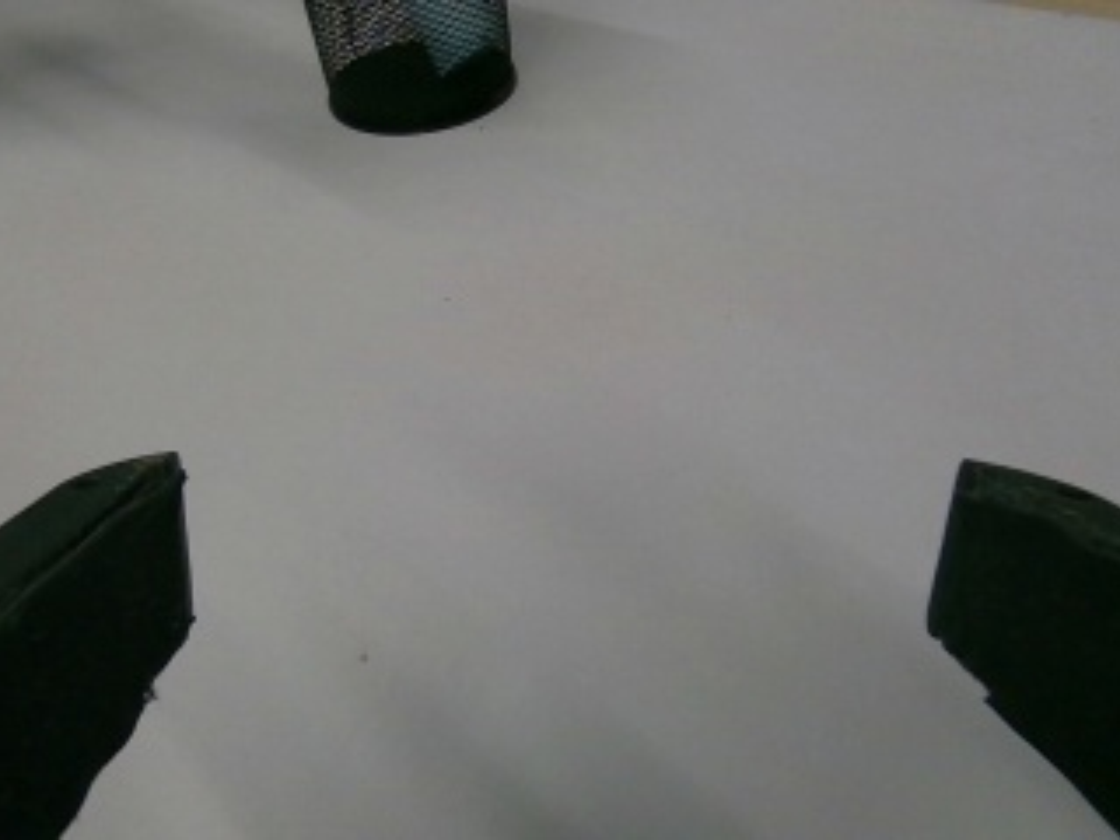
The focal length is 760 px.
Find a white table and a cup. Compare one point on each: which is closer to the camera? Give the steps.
White table: at (582, 404), depth ~ 19.9 cm
Cup: at (418, 61), depth ~ 29.4 cm
Compare the depths: 19.9 < 29.4
Closer: white table
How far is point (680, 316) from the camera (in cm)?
21.7
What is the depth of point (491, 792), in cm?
13.7
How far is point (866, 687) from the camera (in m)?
0.141
